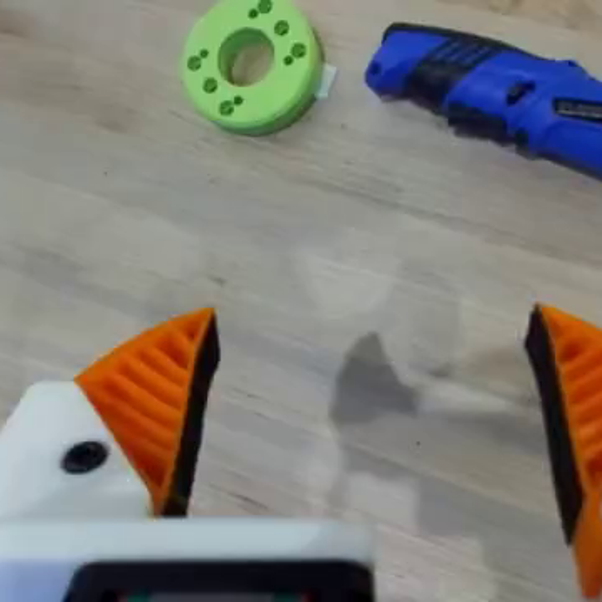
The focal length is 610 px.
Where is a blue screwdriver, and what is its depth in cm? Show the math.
Position in the image: (519, 99)
Edges: (557, 161), (585, 73)
Size in the image = √((585 - 557)² + (161 - 73)²) = 92 px
Physical size ≈ 4.8 cm
Depth = focal length × physical size / size in the image = 610 × 4.8 / 92 = 31.8 cm
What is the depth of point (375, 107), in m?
0.389
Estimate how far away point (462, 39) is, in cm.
35.1
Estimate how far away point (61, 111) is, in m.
0.425
